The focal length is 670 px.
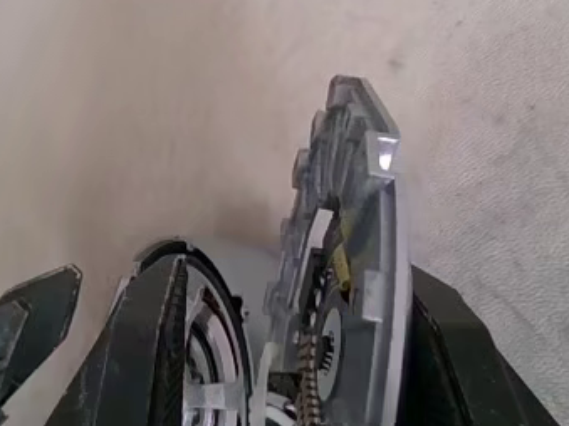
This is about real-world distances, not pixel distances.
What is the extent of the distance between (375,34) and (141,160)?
136 mm

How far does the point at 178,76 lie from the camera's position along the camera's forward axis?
270 mm

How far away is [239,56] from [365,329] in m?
0.17

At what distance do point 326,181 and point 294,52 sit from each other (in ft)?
0.38

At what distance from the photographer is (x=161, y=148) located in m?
0.27

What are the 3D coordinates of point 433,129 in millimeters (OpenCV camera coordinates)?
(35, -20, 163)

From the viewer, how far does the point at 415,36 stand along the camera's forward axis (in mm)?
173

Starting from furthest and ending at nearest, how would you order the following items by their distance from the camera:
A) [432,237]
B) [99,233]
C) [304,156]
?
1. [99,233]
2. [432,237]
3. [304,156]

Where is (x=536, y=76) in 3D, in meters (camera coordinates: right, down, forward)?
(0.052, -0.029, 0.144)

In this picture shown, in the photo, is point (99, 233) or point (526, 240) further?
point (99, 233)

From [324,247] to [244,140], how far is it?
0.13 m

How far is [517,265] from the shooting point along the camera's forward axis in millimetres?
141

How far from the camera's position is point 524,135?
144 mm

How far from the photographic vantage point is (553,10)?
0.14m

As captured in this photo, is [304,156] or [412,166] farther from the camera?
[412,166]

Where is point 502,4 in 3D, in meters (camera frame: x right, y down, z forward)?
(0.049, -0.047, 0.153)

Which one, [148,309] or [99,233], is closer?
[148,309]

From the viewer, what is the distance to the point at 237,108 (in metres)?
0.23

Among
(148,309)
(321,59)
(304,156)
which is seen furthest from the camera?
(321,59)

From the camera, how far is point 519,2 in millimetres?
150

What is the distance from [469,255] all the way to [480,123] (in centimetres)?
3.0

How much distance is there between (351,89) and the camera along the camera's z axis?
4.01 inches

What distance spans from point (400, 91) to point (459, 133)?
0.02 m
